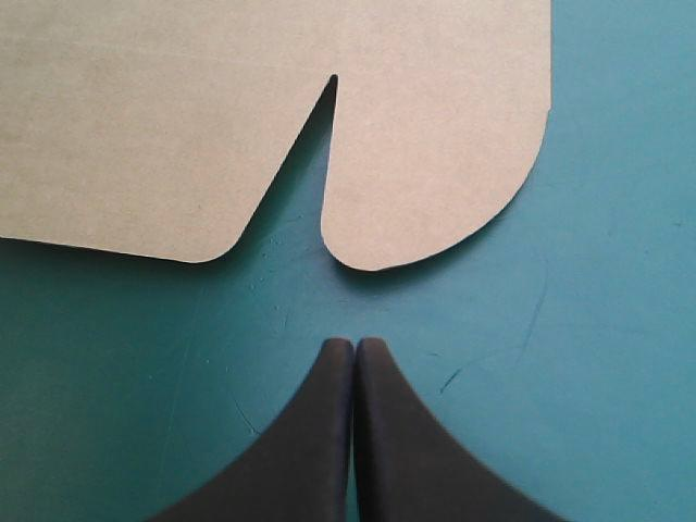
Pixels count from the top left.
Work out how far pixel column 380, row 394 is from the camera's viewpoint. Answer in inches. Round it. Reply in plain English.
4 inches from the camera.
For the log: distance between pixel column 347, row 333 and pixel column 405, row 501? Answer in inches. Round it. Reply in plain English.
About 5 inches apart.
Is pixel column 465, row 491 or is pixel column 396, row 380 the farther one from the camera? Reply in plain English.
Pixel column 396, row 380, by depth.
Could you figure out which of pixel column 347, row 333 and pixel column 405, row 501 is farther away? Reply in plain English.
Pixel column 347, row 333.
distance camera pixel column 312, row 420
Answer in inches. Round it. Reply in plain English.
3 inches, roughly.
